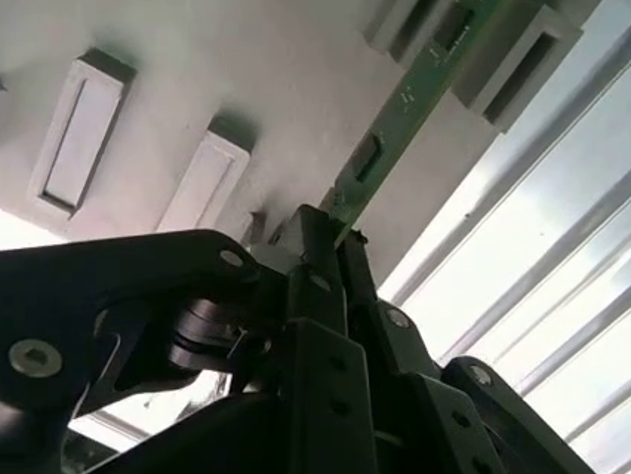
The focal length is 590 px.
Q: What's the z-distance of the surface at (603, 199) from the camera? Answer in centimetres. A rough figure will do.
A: around 23 centimetres
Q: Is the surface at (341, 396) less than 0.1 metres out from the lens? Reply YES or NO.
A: YES
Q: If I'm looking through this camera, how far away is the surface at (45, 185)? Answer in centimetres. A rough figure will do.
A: around 21 centimetres
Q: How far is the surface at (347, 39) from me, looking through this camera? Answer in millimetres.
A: around 196 millimetres
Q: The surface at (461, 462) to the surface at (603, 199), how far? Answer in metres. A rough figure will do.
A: around 0.18 metres
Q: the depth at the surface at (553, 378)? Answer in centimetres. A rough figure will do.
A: around 27 centimetres
